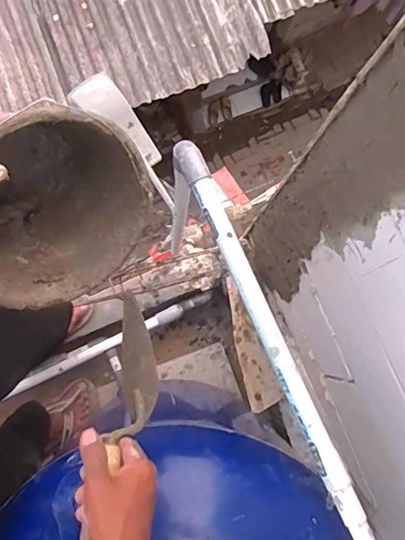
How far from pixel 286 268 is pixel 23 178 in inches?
23.60

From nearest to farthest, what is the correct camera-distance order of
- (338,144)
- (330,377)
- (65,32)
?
(338,144) → (330,377) → (65,32)

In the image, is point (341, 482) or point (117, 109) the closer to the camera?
point (341, 482)

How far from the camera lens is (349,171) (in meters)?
0.631

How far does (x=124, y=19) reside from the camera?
216.9 centimetres

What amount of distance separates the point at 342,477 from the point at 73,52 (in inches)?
84.31

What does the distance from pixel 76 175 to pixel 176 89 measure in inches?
64.09

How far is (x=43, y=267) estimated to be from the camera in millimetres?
645

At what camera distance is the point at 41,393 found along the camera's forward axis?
1.420 meters

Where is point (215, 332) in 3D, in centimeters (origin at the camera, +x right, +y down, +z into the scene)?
(4.0, 19.2, 150.8)

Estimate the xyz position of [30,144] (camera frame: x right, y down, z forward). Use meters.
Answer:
(-0.235, -0.172, 0.634)

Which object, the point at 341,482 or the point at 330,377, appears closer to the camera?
the point at 341,482

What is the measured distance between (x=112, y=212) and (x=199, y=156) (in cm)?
15.0

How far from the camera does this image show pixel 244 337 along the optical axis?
118.5cm

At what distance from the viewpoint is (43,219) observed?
0.698 meters

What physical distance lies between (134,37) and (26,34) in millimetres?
496

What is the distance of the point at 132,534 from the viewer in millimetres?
433

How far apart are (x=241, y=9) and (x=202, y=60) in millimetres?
317

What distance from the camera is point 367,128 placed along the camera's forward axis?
1.817 ft

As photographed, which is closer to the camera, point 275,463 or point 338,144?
point 338,144

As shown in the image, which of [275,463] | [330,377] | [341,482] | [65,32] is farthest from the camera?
[65,32]

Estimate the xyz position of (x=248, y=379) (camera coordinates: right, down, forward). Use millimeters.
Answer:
(109, 260, 1165)

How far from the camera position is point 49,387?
144.2cm
